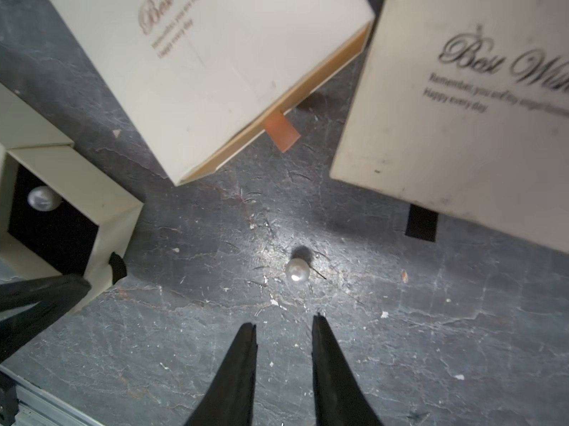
Where along the depth axis is pixel <209, 69>, counting from the camera?
86 mm.
Give me the depth of pixel <0, 322>.
120 mm.
How far back from the lens is pixel <404, 41>?
71 mm.
What is the depth value of pixel <101, 398>?
230 mm.
Give me the depth of pixel <105, 18>.
88 mm.
Could you check if pixel <217, 116> is closer to the camera than 200 mm?
Yes.
